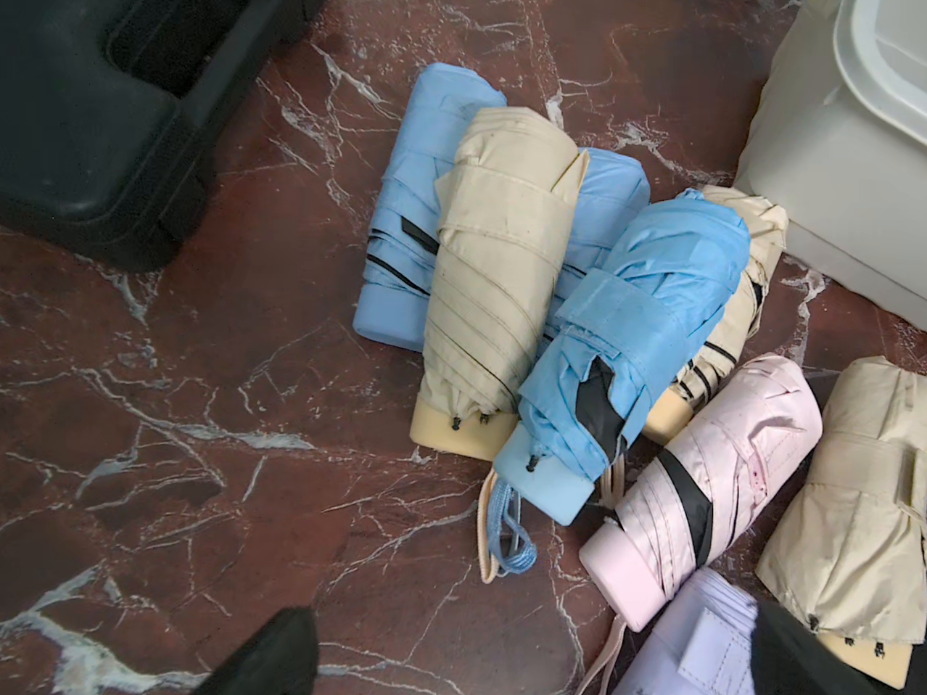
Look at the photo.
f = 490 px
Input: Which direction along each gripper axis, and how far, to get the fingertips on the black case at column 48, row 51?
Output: 8.2 in left; 4.0 in up; 7.2 in forward.
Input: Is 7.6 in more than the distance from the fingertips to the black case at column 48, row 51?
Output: Nope.
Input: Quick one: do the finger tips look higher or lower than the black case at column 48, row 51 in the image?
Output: Lower.
